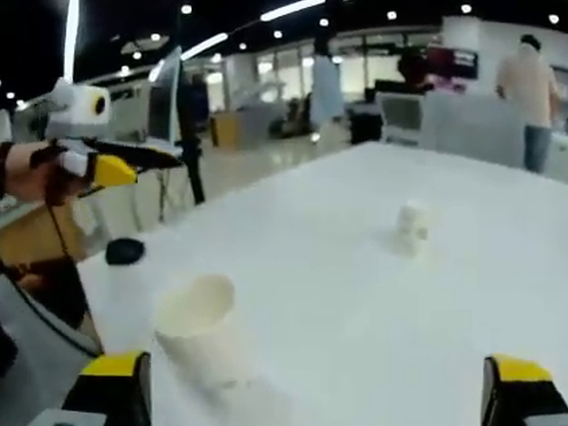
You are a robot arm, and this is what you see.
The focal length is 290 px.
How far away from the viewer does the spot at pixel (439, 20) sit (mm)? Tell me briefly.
Maybe 3895 mm.
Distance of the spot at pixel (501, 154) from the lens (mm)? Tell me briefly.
Maybe 872 mm.
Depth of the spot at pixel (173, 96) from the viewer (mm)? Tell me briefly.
566 mm, roughly.
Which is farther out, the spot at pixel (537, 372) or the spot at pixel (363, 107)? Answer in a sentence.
It would be the spot at pixel (363, 107).
